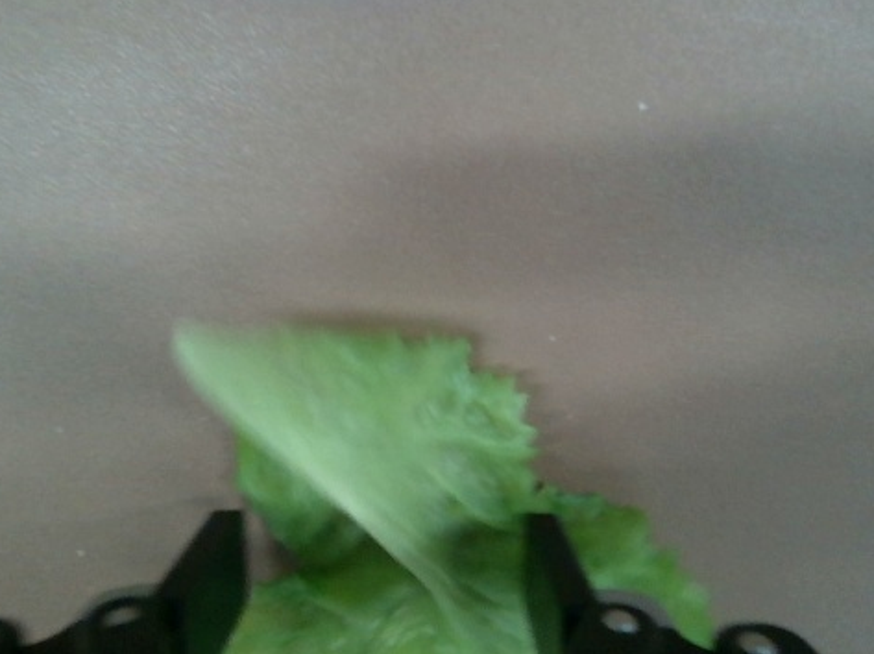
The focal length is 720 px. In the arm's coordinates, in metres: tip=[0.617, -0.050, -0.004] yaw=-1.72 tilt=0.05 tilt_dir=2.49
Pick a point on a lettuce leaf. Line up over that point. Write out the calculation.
Lettuce leaf: at (394, 472)
Spot straight below the gripper: (388, 547)
Error right in the picture ≈ 0.003 m
Error up in the picture ≈ 0.029 m
Picture right, in the arm's axes = (cos(yaw), sin(yaw)) = (cos(-1.72), sin(-1.72)) = (-0.149, -0.989)
Picture up, in the arm's axes = (-sin(yaw), cos(yaw)) = (0.989, -0.149)
Move = error right * picture right + error up * picture up = 0.003 * (-0.149, -0.989) + 0.029 * (0.989, -0.149) = (0.028, -0.007) m
New position = tip + move = (0.617, -0.050) + (0.028, -0.007) = (0.645, -0.057) m
Length of the move = sqrt(0.028^2 + (-0.007)^2) = 0.029 m
Lined up before the move (within 0.02 m)? 0.029 >= 0.02, so no
